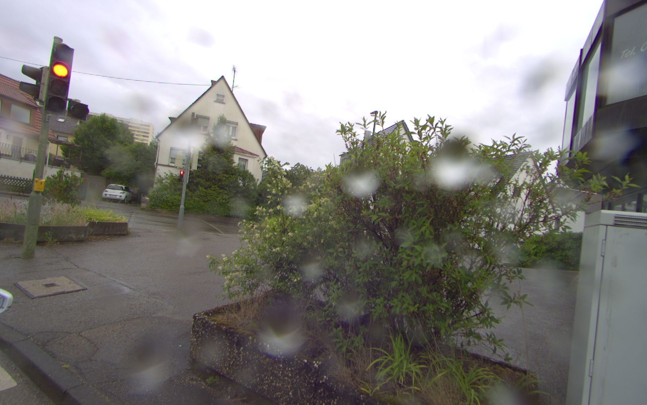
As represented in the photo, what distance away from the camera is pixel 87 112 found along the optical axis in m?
5.62

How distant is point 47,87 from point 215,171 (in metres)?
19.6

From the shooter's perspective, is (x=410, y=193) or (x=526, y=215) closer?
(x=410, y=193)

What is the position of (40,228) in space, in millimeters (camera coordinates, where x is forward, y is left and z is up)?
(6208, 5302, -311)

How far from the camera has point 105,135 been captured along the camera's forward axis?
121 ft

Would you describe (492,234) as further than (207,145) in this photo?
No

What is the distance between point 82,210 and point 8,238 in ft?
6.12

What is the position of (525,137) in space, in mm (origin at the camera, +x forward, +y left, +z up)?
(2518, -1521, 542)

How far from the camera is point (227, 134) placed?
91.5 ft

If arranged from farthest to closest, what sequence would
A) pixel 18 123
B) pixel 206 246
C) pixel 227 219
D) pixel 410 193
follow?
pixel 18 123
pixel 227 219
pixel 206 246
pixel 410 193

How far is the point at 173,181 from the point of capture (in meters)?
23.6

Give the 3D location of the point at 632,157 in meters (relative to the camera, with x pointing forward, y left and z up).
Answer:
(7.61, -7.04, 1.19)

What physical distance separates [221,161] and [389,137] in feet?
77.4

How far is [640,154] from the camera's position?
7.42 meters

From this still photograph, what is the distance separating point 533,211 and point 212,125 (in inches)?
1100

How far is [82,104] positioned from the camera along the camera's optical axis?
5564 millimetres

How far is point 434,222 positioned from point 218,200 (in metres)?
23.6

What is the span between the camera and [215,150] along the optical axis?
25.0 meters

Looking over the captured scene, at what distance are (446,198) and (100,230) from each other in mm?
8690

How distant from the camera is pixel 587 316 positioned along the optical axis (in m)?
5.61

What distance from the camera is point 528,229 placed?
7.66ft

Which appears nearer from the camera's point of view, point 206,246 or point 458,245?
point 458,245

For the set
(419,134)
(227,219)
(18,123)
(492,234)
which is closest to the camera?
(419,134)
